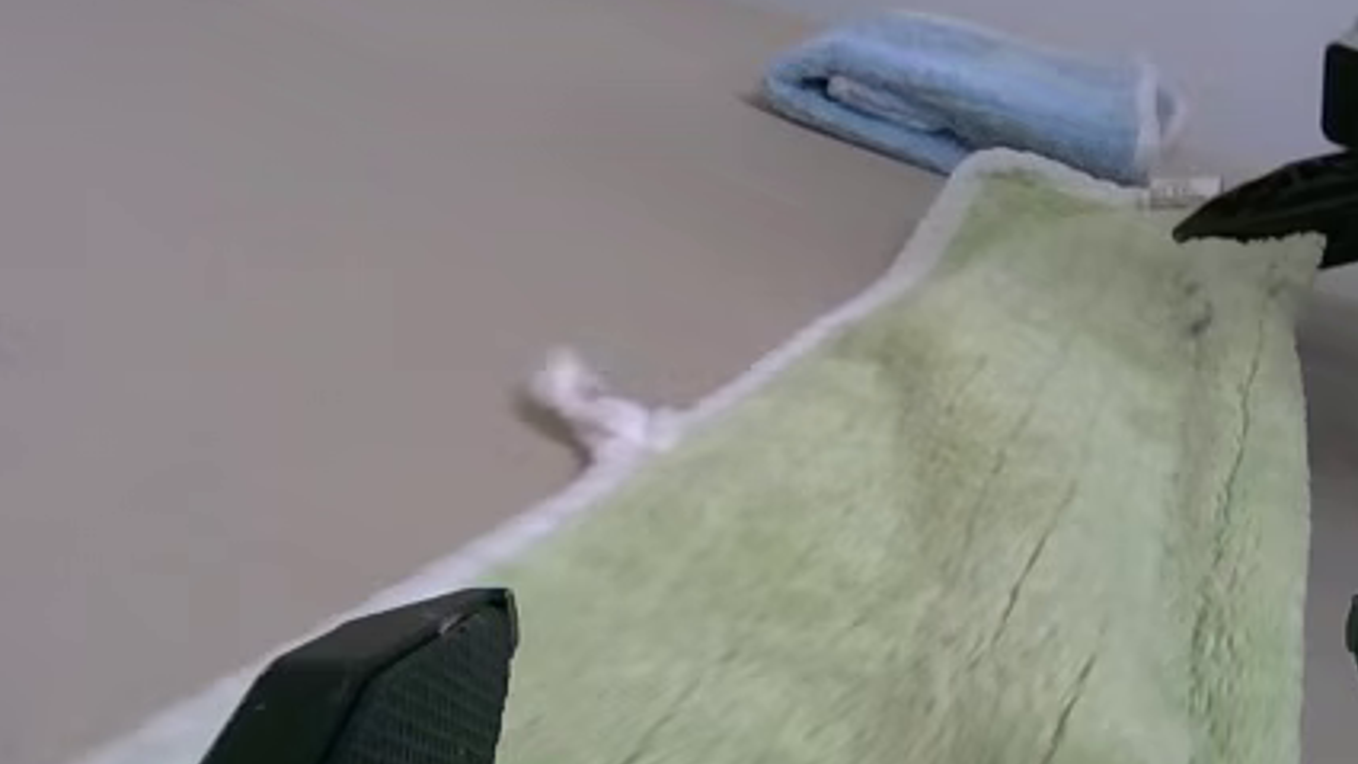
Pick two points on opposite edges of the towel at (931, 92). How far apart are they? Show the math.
Physical size ≈ 15.4 cm
Edge pixels: (779, 60), (1170, 143)
Apparent size = √((1170 - 779)² + (143 - 60)²) = 400 px
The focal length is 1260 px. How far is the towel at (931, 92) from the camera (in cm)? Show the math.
Distance from the camera = focal length · physical size / apparent size = 1260 · 15.4 / 400 = 48.5 cm
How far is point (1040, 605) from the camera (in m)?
0.199
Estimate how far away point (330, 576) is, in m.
0.176
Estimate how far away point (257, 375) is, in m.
0.220
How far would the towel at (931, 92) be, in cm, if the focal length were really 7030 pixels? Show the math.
Distance from the camera = focal length · physical size / apparent size = 7030 · 15.4 / 400 = 270.7 cm
